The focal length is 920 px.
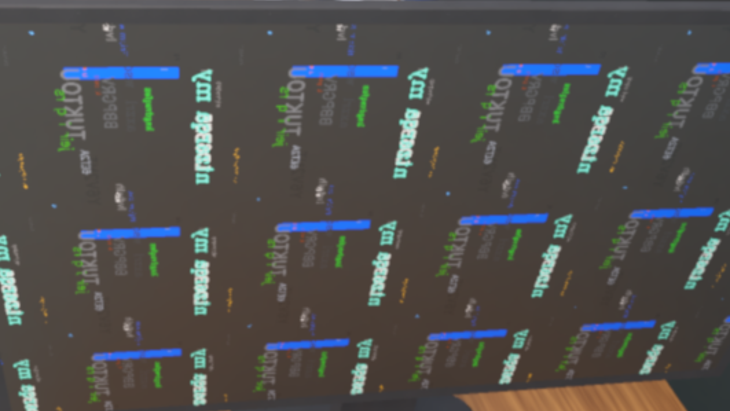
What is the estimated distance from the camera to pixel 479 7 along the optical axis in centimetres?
43.0

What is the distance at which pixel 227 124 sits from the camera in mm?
450

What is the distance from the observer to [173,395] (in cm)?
59.6

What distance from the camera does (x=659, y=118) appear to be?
0.501m

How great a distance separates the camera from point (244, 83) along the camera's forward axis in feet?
1.424

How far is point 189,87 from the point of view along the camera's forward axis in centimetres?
43.0

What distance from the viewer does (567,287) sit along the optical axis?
0.591 metres

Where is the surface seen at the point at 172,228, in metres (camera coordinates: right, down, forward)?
(-0.104, 0.013, 0.493)

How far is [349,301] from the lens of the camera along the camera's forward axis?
1.843 ft

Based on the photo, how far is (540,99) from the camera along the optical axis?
0.476 m
